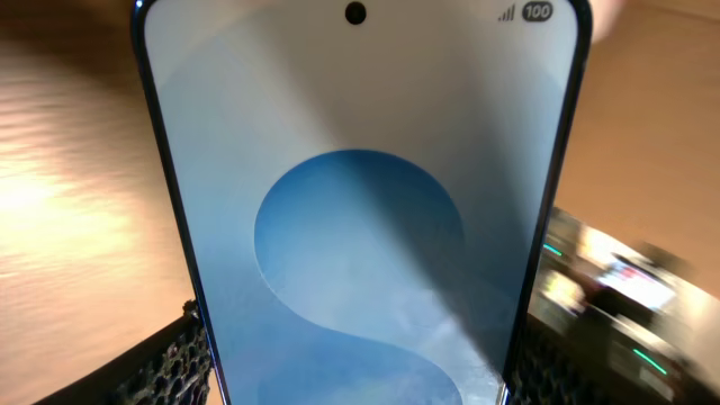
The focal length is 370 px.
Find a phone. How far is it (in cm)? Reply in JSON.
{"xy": [361, 118], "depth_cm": 6.9}
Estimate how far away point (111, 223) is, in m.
0.14
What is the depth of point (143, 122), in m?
0.13
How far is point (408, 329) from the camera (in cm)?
8.8
